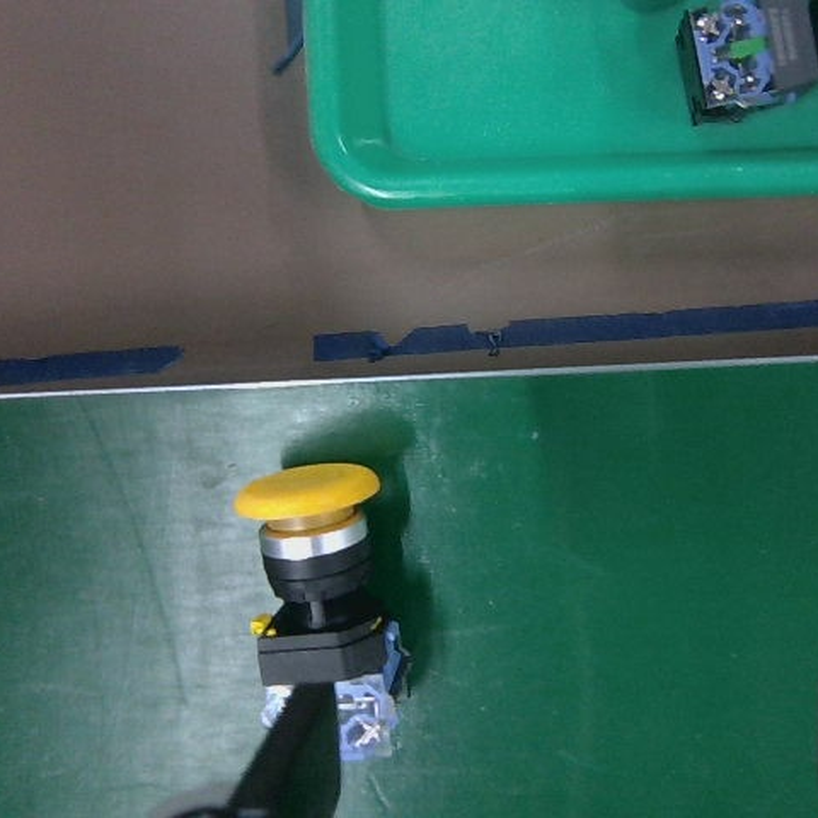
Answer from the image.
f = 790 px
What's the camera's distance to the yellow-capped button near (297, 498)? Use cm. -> Roughly 21.4 cm.
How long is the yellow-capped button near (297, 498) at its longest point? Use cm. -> Best guess, 4.0 cm.
